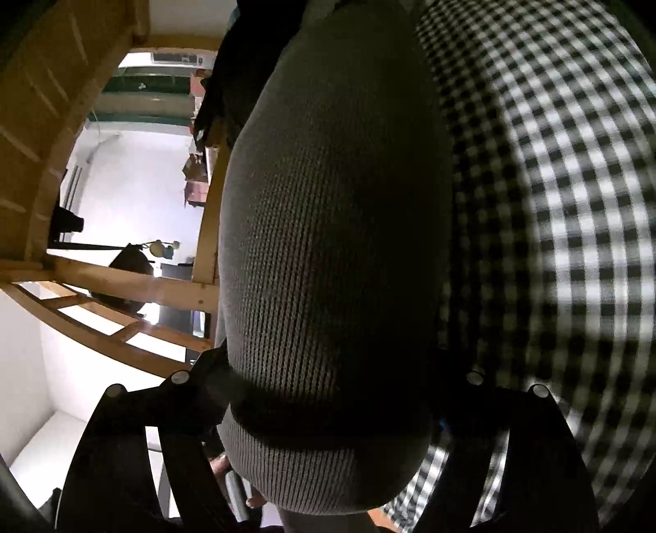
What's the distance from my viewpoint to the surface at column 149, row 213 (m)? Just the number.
1.946

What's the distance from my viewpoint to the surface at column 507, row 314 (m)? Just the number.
0.100

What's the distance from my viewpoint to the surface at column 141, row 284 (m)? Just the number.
0.689

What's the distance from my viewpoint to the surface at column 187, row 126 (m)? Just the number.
1.789

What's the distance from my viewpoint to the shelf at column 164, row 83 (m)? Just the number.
1.247

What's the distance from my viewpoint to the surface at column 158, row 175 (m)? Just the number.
1.904

